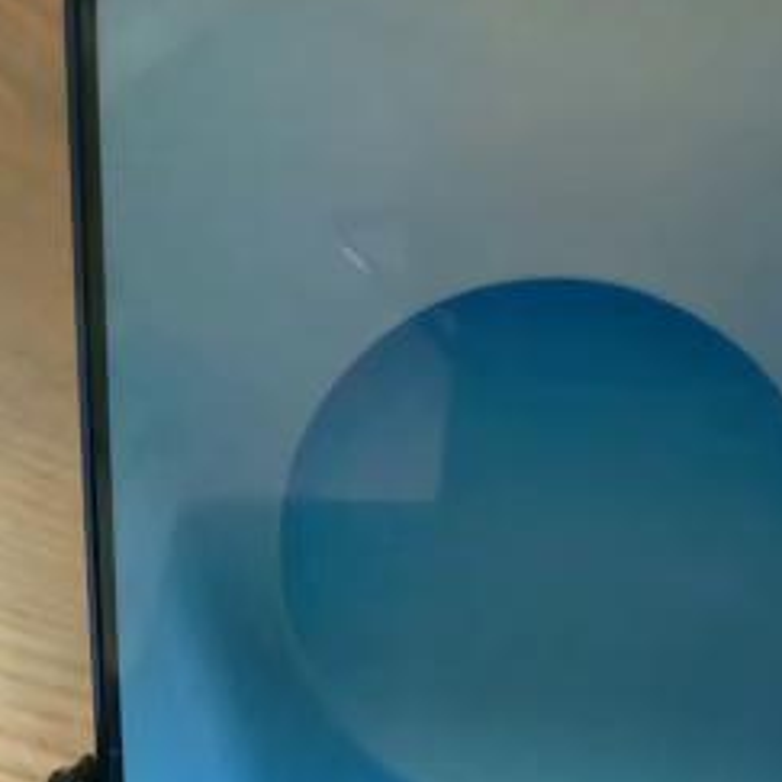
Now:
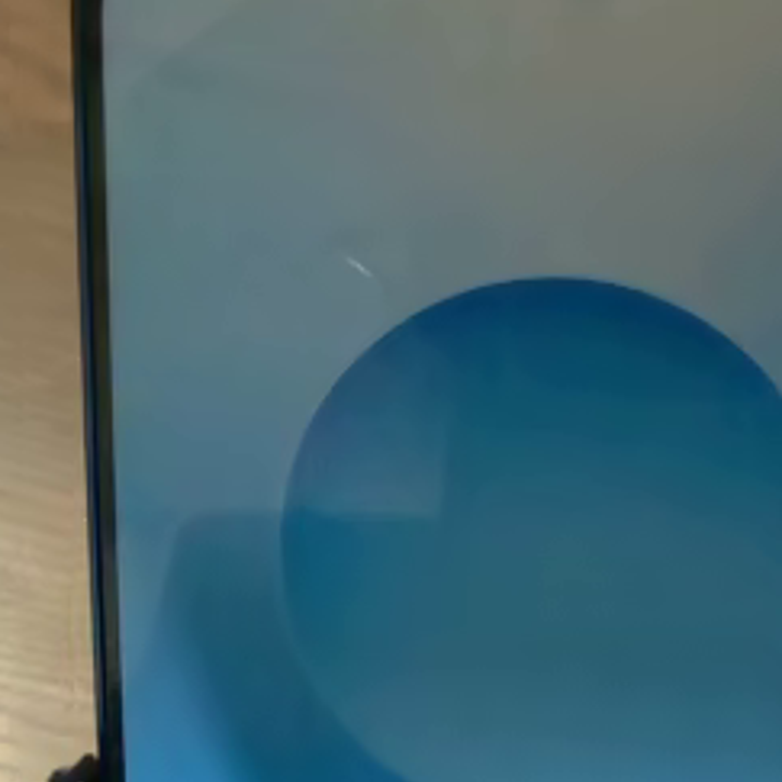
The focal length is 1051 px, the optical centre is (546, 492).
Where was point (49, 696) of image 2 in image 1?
hidden
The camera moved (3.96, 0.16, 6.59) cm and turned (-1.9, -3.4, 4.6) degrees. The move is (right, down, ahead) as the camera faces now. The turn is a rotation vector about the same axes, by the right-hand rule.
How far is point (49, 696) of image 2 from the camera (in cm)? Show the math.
In image 1: hidden, so can't triangulate
Depth by eye ≈ 28.0 cm
